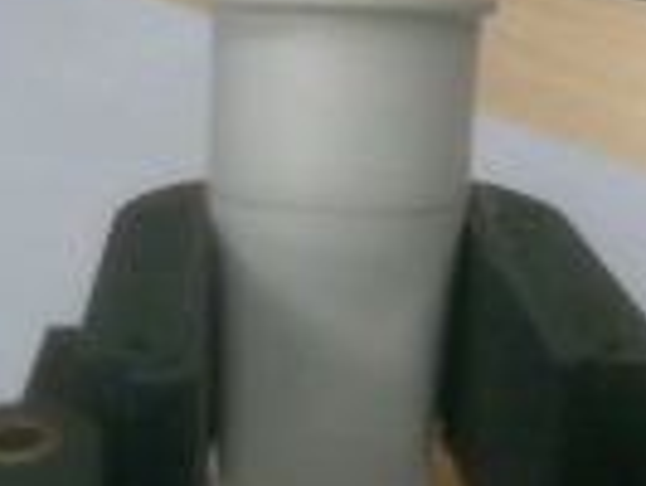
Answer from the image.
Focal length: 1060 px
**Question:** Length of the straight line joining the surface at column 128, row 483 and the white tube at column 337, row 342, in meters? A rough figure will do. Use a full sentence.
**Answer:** The white tube at column 337, row 342 lies at a distance from the surface at column 128, row 483 of about 0.02 meters.

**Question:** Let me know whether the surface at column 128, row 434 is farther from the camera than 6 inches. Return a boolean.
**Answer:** false

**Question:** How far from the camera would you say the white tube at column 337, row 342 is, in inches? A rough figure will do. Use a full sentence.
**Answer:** The white tube at column 337, row 342 lies at roughly 3 inches from the camera.

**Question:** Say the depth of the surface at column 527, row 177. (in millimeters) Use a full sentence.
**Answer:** The surface at column 527, row 177 is at a depth of 336 millimeters.

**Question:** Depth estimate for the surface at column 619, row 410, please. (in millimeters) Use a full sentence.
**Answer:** The surface at column 619, row 410 lies at roughly 71 millimeters from the camera.

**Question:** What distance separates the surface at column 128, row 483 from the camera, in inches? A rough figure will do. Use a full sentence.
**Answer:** Seen from the camera, the surface at column 128, row 483 lies at a depth of 3 inches.

